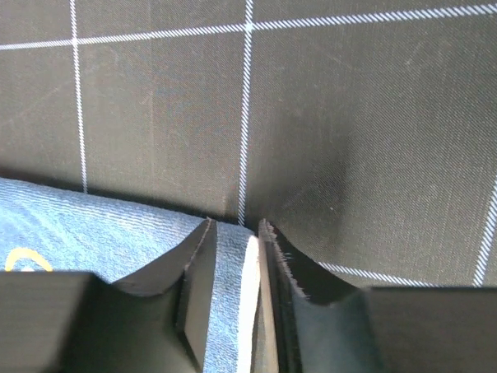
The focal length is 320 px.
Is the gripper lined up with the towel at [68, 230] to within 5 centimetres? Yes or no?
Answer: No.
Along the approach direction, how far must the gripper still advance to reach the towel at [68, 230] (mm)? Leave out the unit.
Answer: 22
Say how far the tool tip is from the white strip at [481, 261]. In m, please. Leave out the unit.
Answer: 0.101
